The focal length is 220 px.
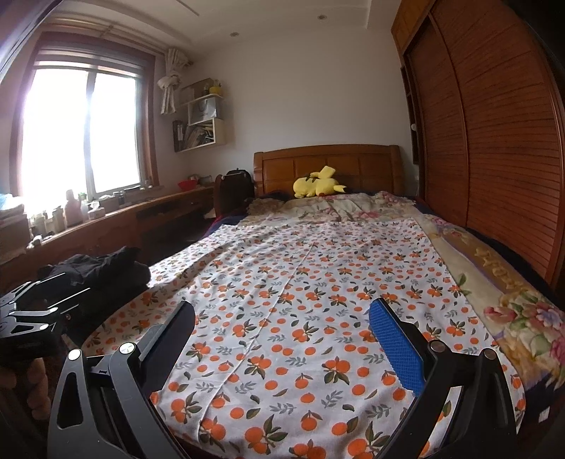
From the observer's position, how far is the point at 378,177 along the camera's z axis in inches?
75.00

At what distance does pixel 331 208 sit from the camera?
1639 millimetres

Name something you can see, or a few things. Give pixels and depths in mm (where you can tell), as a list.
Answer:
- flowered blanket (523,304)
- bed (304,293): 579 mm

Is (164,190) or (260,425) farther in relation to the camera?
(164,190)

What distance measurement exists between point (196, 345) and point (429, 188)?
1.803 meters

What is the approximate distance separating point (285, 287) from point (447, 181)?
1.272 metres

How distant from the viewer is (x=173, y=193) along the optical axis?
2154mm

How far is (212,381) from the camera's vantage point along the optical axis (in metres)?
0.294

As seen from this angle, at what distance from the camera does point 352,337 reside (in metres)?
0.375

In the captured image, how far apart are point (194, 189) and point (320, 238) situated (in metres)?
1.562

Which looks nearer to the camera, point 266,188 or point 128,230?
point 128,230

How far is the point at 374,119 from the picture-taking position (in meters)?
1.862

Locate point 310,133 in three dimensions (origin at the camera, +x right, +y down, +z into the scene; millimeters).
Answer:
(283, -980, 2061)

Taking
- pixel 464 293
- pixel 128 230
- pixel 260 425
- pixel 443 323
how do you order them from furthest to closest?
pixel 128 230, pixel 464 293, pixel 443 323, pixel 260 425

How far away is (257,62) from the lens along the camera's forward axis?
75.93 inches

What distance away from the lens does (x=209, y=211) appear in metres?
2.081

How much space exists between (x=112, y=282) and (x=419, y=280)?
3.017 ft

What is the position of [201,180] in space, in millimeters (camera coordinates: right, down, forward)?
(-962, -593, 2429)
